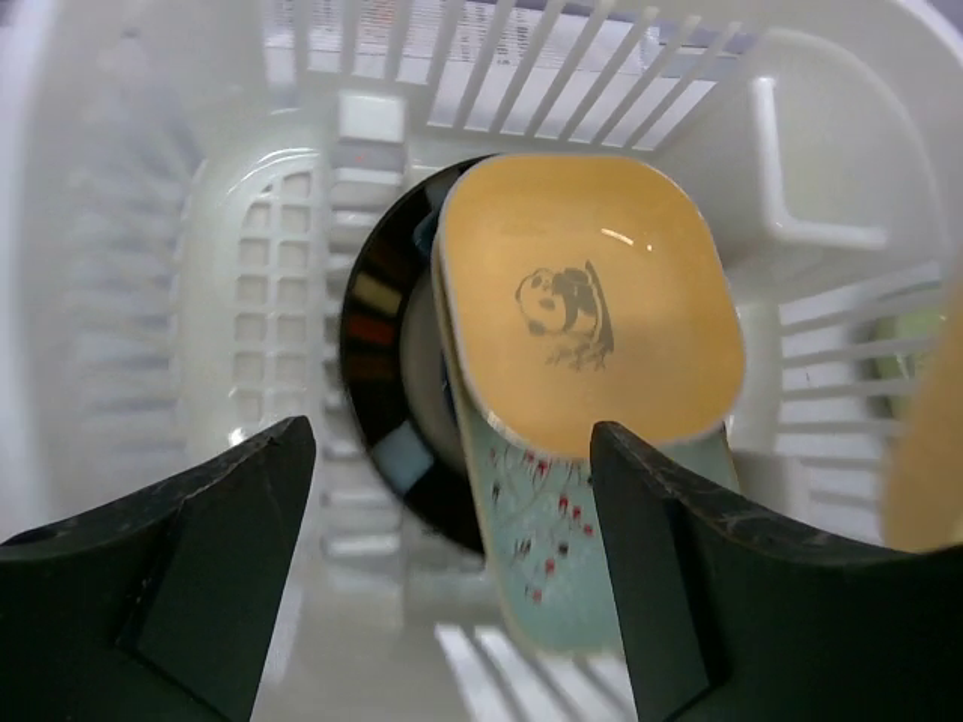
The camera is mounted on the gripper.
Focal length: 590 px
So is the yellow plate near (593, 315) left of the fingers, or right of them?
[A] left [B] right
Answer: B
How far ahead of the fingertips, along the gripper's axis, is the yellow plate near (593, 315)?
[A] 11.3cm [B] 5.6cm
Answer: A
